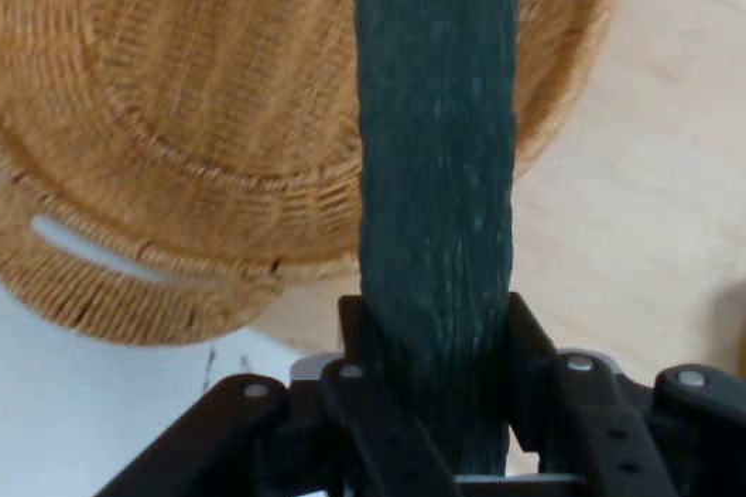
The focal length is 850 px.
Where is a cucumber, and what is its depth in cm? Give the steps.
Pixel: (435, 148)
Opposite edges: (362, 191), (510, 191)
Size in the image = 510 − 362 = 148 px
Real size ≈ 3.0 cm
Distance from the camera = focal length × real size / size in the image = 850 × 3.0 / 148 = 17.2 cm
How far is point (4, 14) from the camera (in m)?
0.38
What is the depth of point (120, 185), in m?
0.37
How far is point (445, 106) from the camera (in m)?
0.16
